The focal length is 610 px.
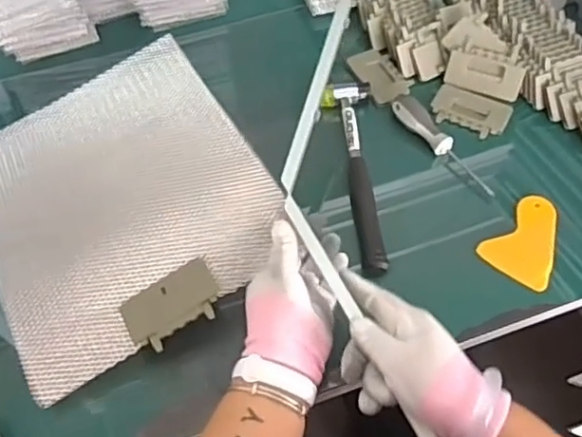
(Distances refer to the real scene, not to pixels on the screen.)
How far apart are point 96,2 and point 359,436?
0.609 meters

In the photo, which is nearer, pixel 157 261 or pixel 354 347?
pixel 354 347

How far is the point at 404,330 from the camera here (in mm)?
477

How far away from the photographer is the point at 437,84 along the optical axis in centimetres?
73.4

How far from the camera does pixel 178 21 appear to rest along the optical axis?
79.9 cm

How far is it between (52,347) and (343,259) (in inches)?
10.51

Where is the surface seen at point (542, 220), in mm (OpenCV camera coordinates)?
(253, 2, 614)

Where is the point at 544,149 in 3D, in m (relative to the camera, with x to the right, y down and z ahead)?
(0.373, -0.101, 0.900)

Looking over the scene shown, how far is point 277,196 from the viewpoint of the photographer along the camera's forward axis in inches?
22.35

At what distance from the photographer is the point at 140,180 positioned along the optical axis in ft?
2.006

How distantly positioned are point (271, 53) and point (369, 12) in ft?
0.594

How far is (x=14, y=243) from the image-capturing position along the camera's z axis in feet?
1.882

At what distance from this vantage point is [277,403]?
45.9 cm

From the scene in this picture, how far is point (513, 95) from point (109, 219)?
46.5 cm

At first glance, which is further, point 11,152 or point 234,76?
point 234,76

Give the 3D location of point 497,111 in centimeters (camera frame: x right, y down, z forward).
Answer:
(23.3, -12.0, 69.0)

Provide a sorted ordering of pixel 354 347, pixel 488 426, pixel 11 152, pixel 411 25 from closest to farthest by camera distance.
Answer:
1. pixel 488 426
2. pixel 354 347
3. pixel 11 152
4. pixel 411 25

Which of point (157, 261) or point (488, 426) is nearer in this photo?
point (488, 426)

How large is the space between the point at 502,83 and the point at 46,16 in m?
0.542

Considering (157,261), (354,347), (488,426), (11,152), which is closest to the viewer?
(488,426)

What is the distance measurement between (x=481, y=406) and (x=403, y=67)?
0.431 m

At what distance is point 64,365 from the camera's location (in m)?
0.526

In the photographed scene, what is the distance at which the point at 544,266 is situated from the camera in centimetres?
58.7
